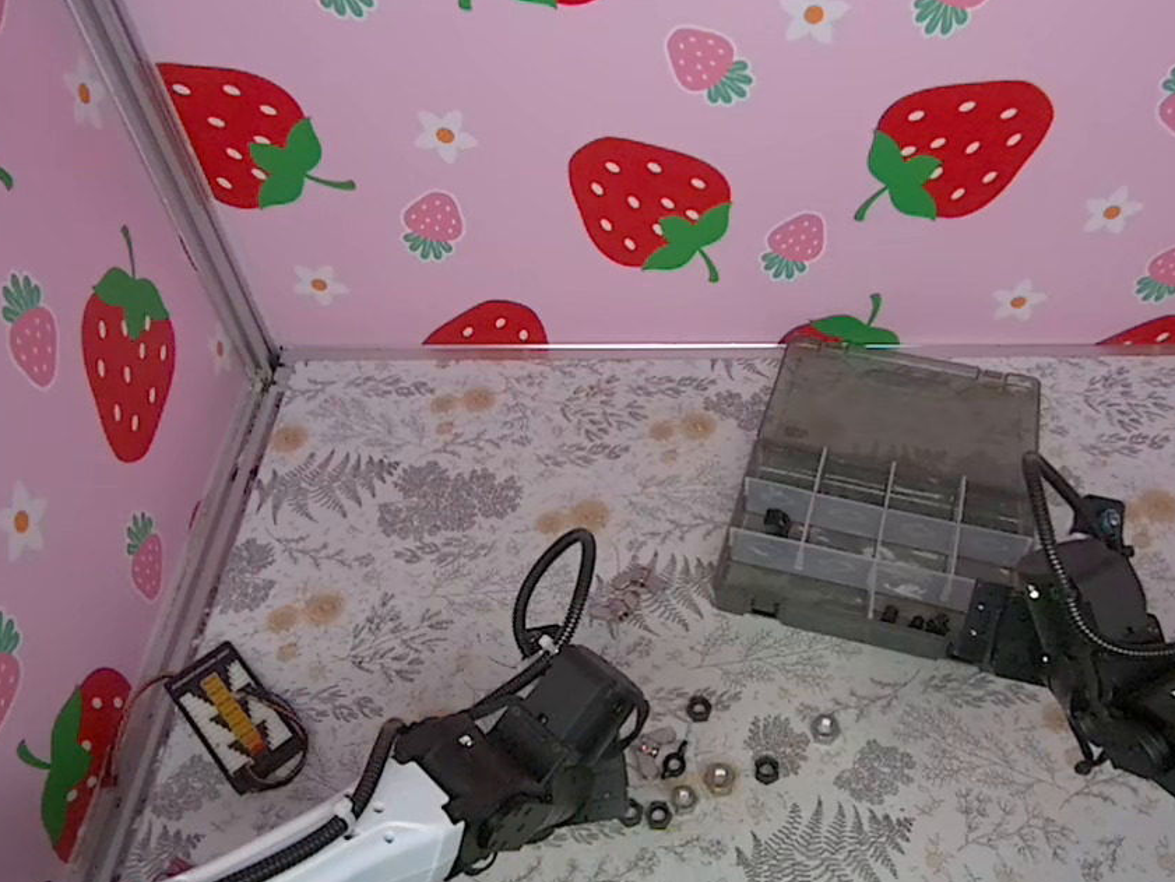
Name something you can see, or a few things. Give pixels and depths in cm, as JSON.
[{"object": "grey plastic compartment organizer box", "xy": [896, 464], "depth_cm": 114.9}, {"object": "small black framed card", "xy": [229, 710], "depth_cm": 92.6}]
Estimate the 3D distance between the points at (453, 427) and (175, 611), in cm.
34.5
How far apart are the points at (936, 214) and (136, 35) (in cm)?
81.5
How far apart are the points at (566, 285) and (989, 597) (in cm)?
63.3
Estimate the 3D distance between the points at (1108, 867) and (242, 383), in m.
1.081
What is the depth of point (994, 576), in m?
0.777
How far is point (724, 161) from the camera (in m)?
1.072
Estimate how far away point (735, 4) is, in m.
0.946
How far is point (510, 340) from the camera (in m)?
1.270
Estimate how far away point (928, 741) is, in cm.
92.7
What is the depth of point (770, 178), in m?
1.094
